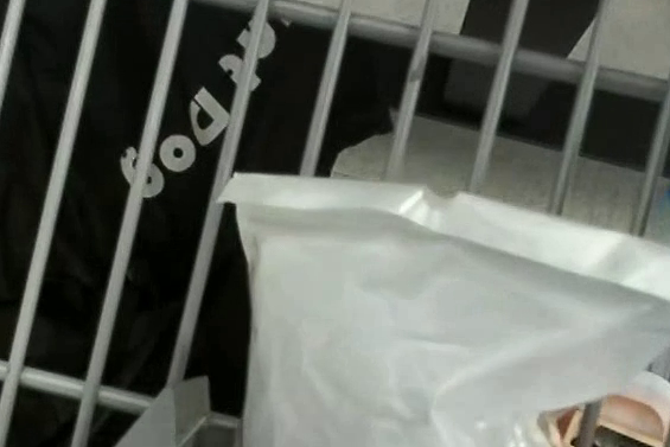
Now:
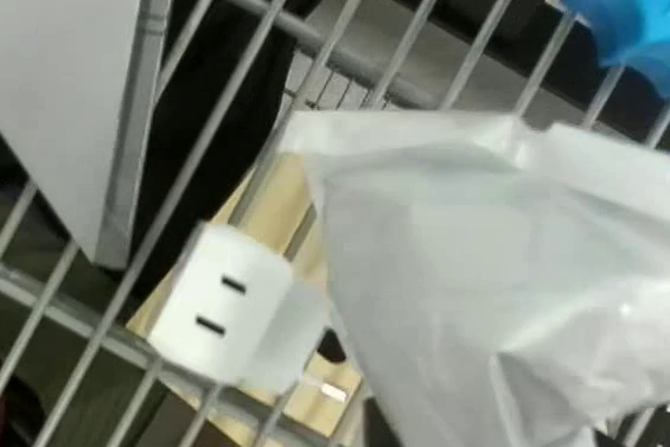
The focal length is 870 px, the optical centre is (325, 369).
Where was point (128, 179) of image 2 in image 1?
out of view
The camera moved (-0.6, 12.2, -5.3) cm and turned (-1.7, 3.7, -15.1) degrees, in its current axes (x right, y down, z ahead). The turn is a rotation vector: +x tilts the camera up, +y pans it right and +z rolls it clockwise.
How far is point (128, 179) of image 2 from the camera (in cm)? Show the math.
In image 1: out of view, so can't triangulate
Depth by eye ≈ 25.7 cm
